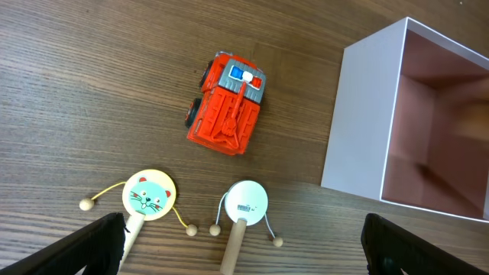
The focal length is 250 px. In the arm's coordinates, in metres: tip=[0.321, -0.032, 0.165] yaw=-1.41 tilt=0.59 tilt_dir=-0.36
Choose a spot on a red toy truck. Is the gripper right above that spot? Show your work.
Red toy truck: at (221, 118)
Where the gripper would land: (190, 176)
Offset right in the image ≈ 0.017 m
Offset up in the image ≈ 0.056 m
Image right, in the arm's axes = (cos(yaw), sin(yaw)) = (cos(-1.41), sin(-1.41)) = (0.160, -0.987)
Image up, in the arm's axes = (-sin(yaw), cos(yaw)) = (0.987, 0.160)
Move = offset right * image right + offset up * image up = 0.017 * (0.160, -0.987) + 0.056 * (0.987, 0.160) = (0.058, -0.008) m
Target = tip + move = (0.321, -0.032) + (0.058, -0.008) = (0.379, -0.040) m
Distance to move = sqrt(0.058^2 + (-0.008)^2) = 0.059 m
Lined up (within 0.02 m)? 0.059 >= 0.02, so no
